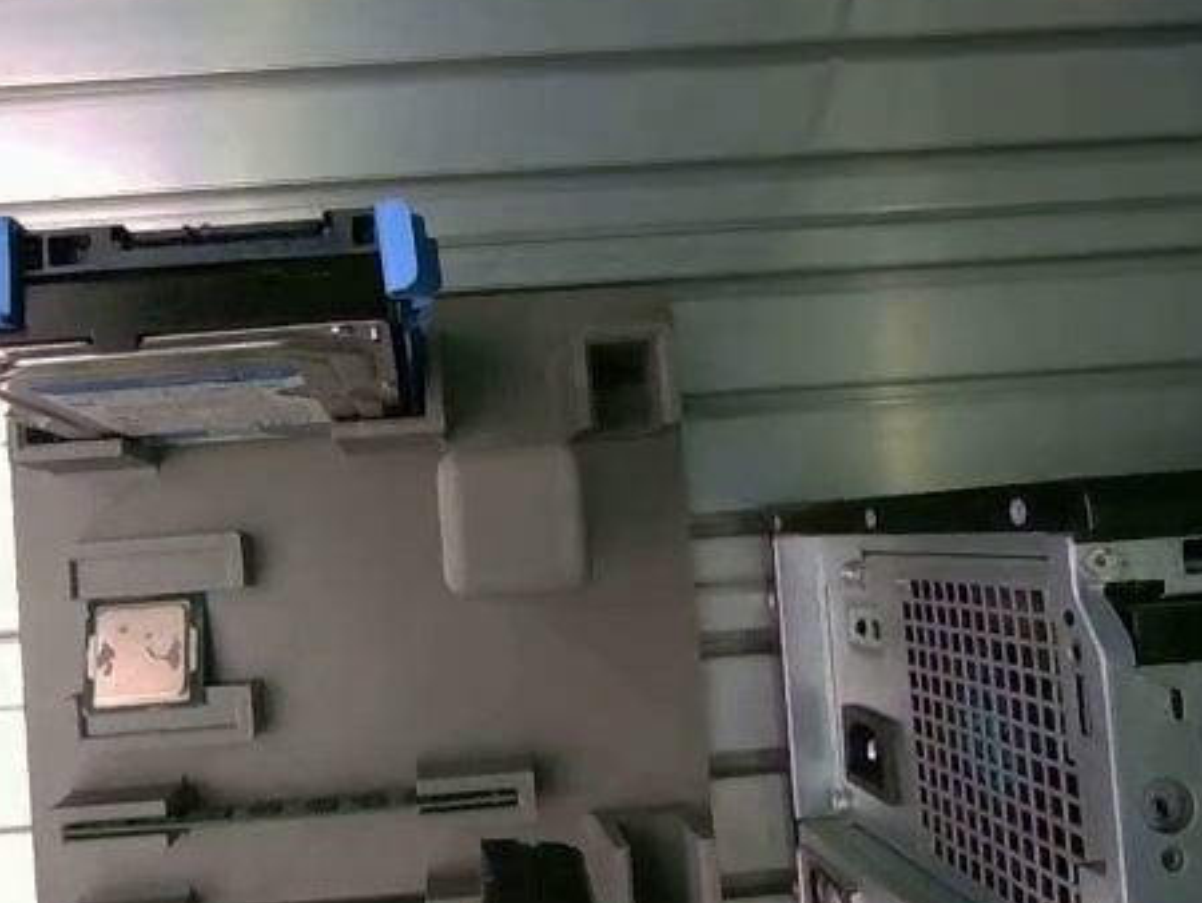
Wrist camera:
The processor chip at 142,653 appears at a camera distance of 32.7 centimeters.
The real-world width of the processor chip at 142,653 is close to 3.5 centimeters.
